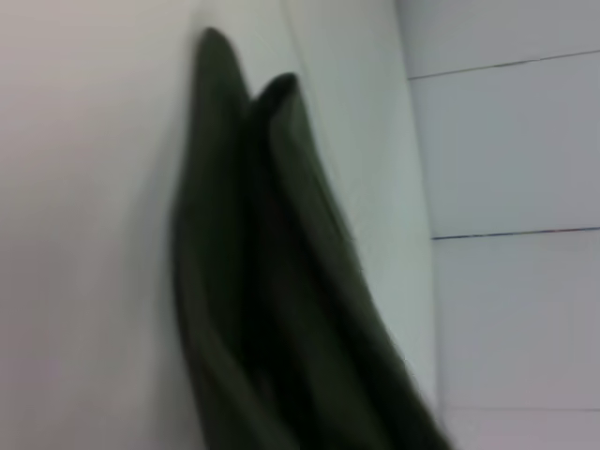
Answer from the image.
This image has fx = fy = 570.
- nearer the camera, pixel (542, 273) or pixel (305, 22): pixel (305, 22)
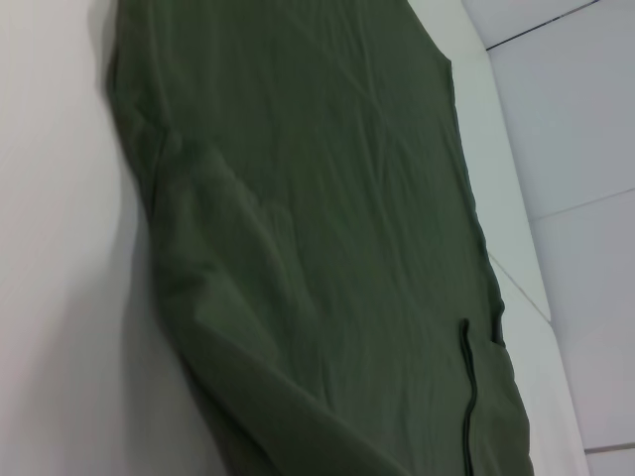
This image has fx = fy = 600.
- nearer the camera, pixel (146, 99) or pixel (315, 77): pixel (146, 99)
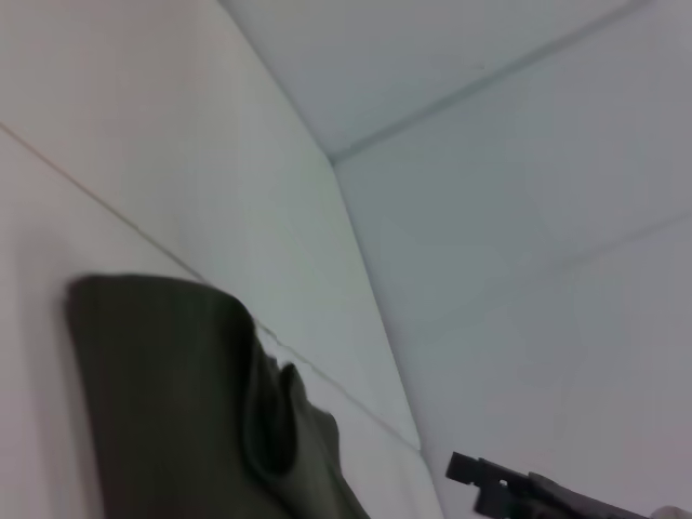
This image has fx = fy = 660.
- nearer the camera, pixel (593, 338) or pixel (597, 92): pixel (593, 338)
